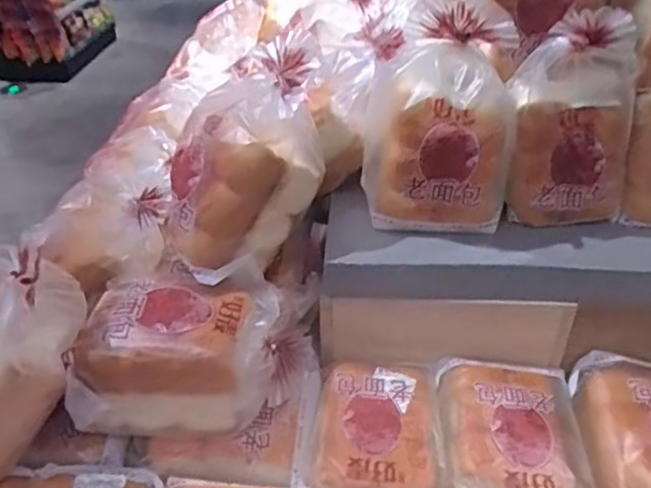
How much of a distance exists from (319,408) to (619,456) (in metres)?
0.33

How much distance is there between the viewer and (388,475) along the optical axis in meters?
0.61

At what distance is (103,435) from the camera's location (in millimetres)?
642

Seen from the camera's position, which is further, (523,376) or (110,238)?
(523,376)

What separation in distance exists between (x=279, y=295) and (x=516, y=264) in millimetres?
269

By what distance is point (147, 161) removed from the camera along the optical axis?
804mm

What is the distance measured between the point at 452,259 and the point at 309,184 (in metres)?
0.18

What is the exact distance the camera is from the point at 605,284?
0.67m

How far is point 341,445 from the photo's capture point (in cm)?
63.7

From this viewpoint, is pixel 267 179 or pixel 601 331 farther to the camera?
pixel 601 331

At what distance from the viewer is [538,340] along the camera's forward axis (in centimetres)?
71.2

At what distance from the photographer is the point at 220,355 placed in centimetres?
58.5

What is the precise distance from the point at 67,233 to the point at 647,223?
674mm

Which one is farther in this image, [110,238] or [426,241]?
[426,241]

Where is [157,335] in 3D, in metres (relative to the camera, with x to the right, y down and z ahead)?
(-0.164, 0.089, 0.596)

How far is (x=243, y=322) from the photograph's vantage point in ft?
2.08

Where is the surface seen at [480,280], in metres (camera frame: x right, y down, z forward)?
(0.177, 0.042, 0.680)

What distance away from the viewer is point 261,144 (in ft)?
2.02

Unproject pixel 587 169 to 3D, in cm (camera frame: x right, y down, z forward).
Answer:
(30.1, -8.5, 67.2)

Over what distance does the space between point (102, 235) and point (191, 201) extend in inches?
3.78
